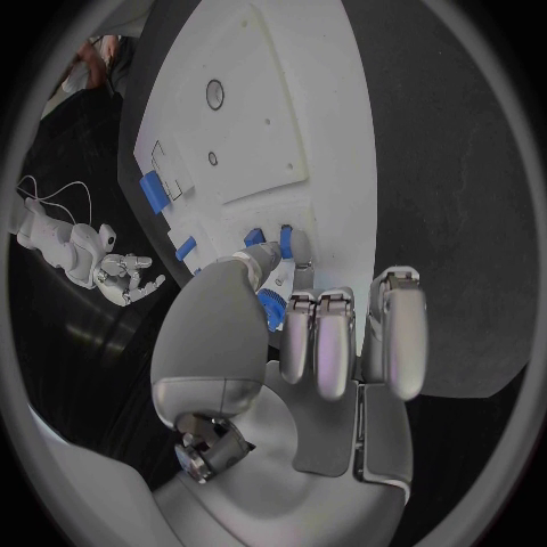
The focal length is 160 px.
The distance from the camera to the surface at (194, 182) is 175 mm.
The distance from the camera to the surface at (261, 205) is 147 mm.
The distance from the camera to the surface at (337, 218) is 117 mm.
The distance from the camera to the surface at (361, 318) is 168 mm.
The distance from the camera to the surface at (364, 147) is 77 mm.
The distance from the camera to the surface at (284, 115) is 83 mm.
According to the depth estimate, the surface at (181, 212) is 236 mm from the camera.
